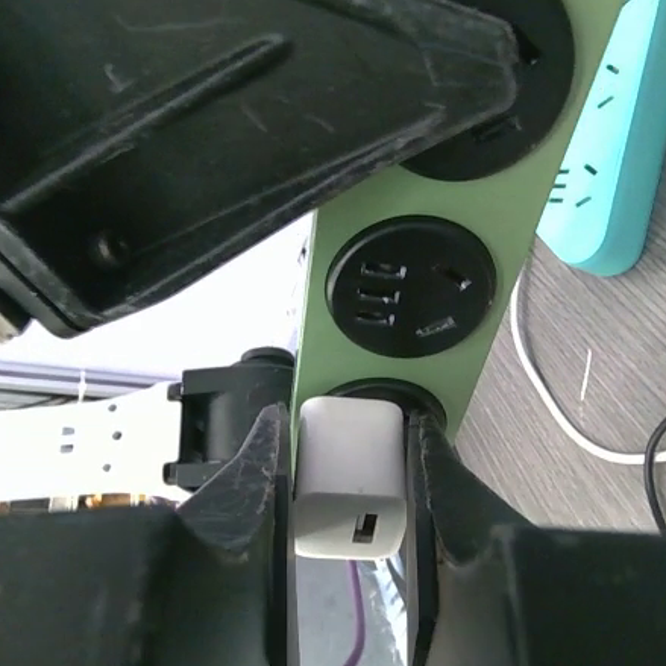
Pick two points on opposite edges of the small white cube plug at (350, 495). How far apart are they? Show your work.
Actual size ≈ 3.7 cm
Edges: (347, 558), (355, 399)
Size in pixels = √((355 - 347)² + (558 - 399)²) = 159 px
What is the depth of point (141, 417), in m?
0.329
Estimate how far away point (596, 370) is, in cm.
27.4
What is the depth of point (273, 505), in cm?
9.9
